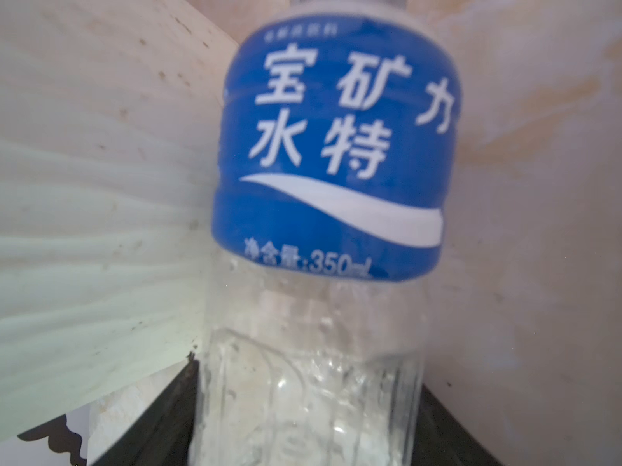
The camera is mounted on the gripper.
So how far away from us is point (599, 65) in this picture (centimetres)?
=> ~7.1 cm
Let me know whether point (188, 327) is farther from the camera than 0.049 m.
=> yes
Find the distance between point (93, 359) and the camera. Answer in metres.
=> ~0.087 m
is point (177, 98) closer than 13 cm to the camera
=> yes
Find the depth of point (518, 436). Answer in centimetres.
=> ~8.1 cm
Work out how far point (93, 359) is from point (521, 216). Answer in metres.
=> ~0.143 m
